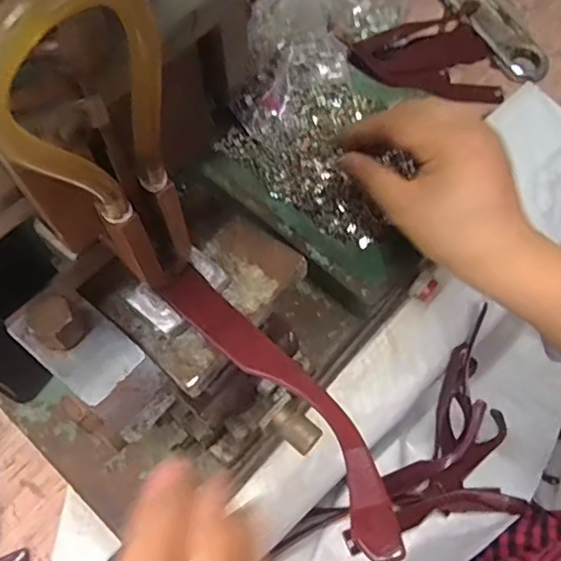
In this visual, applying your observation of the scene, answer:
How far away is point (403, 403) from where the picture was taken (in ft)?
1.444

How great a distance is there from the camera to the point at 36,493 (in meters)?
0.396

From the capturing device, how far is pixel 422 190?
33.8cm

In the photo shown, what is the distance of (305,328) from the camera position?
40.0 cm

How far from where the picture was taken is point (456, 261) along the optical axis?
0.347 metres

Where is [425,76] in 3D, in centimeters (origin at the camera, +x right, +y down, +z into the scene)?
(13.6, -19.1, 54.5)

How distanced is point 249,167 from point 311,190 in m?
0.048

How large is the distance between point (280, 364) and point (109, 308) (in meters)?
0.085

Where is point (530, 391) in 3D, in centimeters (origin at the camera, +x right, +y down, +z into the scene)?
(27.3, 12.1, 64.4)

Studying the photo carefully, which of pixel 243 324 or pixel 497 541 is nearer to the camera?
pixel 243 324

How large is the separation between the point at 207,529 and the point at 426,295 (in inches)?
11.27

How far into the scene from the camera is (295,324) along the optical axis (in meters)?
0.400

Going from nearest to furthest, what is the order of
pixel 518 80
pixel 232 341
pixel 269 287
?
1. pixel 232 341
2. pixel 269 287
3. pixel 518 80

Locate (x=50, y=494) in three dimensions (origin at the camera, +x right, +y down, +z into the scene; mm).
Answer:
(-156, 145, 396)

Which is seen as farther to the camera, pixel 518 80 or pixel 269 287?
pixel 518 80

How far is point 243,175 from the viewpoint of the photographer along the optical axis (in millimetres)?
422

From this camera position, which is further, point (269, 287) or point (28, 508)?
point (28, 508)

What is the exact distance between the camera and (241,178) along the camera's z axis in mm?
421

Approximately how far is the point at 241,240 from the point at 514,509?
1.139 feet

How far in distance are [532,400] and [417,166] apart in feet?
1.353

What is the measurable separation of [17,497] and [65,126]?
0.325 m

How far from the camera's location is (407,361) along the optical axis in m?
0.444

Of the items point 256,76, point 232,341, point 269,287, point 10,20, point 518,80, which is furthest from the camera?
point 518,80
